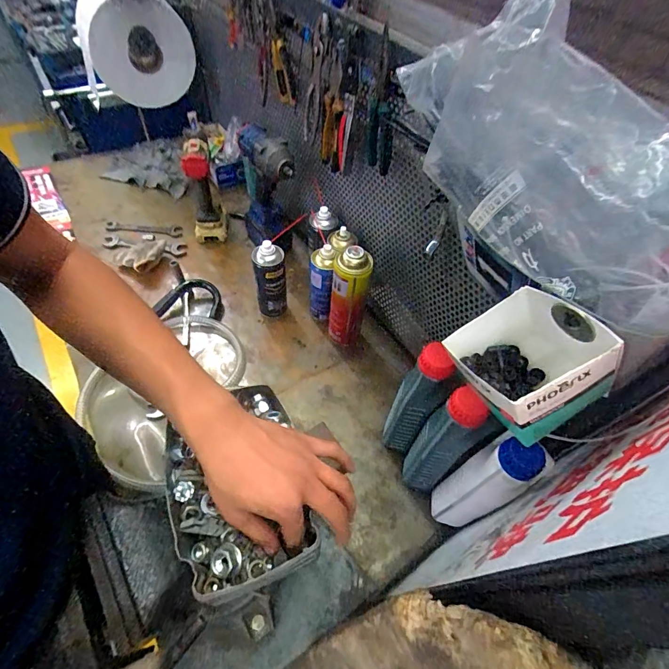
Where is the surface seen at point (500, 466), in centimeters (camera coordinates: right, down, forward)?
(19.0, 15.2, 43.2)

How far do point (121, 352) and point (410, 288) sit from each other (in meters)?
0.525

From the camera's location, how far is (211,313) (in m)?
0.843

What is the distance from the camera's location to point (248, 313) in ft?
2.802

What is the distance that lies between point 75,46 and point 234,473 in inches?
57.41

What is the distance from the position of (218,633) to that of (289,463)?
348 millimetres

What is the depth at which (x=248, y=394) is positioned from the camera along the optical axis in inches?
17.64

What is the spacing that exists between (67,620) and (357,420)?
48.5cm

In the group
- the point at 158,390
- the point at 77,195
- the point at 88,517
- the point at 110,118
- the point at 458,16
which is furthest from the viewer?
the point at 110,118

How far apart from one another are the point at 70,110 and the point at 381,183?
43.82 inches

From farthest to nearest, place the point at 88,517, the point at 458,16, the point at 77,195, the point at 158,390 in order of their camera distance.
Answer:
the point at 77,195
the point at 458,16
the point at 88,517
the point at 158,390

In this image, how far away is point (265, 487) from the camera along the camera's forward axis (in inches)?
12.91

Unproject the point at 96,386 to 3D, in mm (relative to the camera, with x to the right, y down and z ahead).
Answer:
(-441, 96, 699)

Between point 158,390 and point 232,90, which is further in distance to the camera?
point 232,90

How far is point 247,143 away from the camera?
0.776 meters

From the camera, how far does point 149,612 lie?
35.3cm

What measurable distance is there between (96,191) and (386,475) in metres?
1.079

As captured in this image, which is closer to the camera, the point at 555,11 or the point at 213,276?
the point at 555,11

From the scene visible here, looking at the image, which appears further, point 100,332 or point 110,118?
point 110,118

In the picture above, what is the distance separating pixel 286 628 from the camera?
1.686ft

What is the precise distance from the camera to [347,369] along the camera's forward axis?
77.9 centimetres

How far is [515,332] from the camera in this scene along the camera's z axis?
0.356 meters

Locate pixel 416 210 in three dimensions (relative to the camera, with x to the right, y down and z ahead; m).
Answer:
(0.138, -0.210, 0.637)
